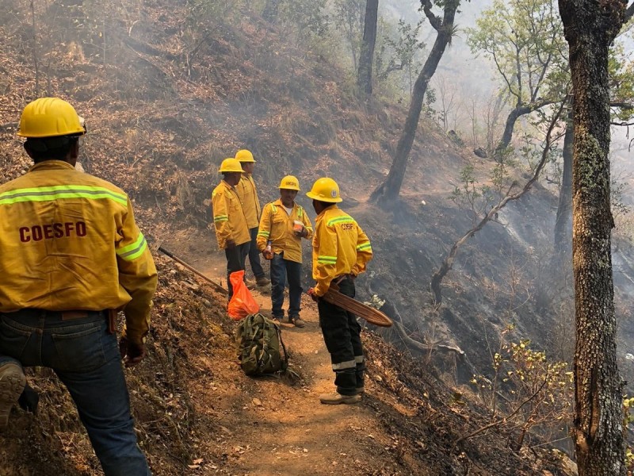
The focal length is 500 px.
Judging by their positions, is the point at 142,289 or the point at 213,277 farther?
the point at 213,277

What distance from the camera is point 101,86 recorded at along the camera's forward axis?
531 inches

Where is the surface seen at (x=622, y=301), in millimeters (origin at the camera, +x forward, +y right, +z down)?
(20312, 12312, 2539)

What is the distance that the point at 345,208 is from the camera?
1675 centimetres

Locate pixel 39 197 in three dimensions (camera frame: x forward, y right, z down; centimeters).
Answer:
(231, -127, -18)

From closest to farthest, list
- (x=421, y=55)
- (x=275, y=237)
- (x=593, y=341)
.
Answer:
(x=593, y=341)
(x=275, y=237)
(x=421, y=55)

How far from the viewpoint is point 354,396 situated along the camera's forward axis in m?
5.40

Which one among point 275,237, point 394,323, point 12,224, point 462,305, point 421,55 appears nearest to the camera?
point 12,224

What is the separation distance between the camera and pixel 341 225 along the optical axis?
5.22 meters

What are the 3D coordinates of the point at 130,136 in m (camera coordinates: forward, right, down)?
(12.45, -4.61, -2.50)

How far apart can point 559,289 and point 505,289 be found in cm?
174

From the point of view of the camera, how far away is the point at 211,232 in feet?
39.2

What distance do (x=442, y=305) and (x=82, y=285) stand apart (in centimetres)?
1390

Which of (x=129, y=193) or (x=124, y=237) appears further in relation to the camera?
(x=129, y=193)

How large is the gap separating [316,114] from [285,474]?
1724cm

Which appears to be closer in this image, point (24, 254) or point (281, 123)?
point (24, 254)

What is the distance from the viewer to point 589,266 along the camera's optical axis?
15.3 ft

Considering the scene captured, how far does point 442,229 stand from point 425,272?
2964 mm

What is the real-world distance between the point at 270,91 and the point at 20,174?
12.1m

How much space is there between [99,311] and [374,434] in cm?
341

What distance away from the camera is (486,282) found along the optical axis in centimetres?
1759

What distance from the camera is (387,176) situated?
60.7 feet

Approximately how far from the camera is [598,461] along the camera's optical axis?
4398 millimetres
